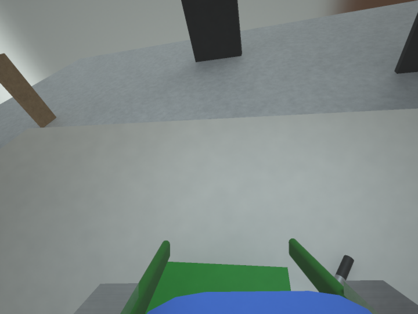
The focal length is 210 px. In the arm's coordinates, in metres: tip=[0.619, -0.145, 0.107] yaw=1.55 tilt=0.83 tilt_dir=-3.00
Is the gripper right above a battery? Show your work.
Battery: pixel (344, 269)
Going straight down, the gripper lands at: (248, 308)
Offset right in the image ≈ 0.150 m
Offset up in the image ≈ 0.054 m
Image right, in the arm's axes = (cos(yaw), sin(yaw)) = (cos(1.55), sin(1.55)) = (0.021, 1.000)
Image up, in the arm's axes = (-sin(yaw), cos(yaw)) = (-1.000, 0.021)
Move = offset right × image right + offset up × image up = 0.150 × (0.021, 1.000) + 0.054 × (-1.000, 0.021) = (-0.051, 0.151) m
Target = tip + move = (0.619, -0.145) + (-0.051, 0.151) = (0.568, 0.006) m
Length of the move = √((-0.051)² + 0.151²) = 0.159 m
Lined up (within 0.02 m)? 0.159 ≥ 0.02, so no
